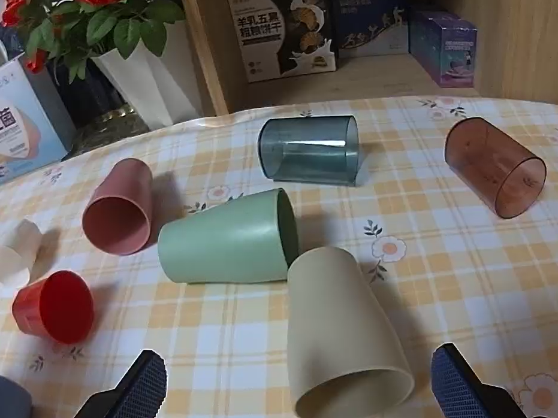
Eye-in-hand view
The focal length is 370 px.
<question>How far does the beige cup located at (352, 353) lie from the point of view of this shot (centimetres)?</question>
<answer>Somewhere near 18.2 cm.</answer>
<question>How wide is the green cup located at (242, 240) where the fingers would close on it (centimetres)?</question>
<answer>I'd estimate 6.0 cm.</answer>
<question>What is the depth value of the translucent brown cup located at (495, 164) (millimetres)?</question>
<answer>That's 285 mm.</answer>
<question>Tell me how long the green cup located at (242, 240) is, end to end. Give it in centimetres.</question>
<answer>I'd say 11.5 cm.</answer>
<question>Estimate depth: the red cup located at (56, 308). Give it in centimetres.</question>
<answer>Depth: 26.9 cm.</answer>
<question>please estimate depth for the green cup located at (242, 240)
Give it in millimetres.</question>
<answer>Close to 262 mm.</answer>
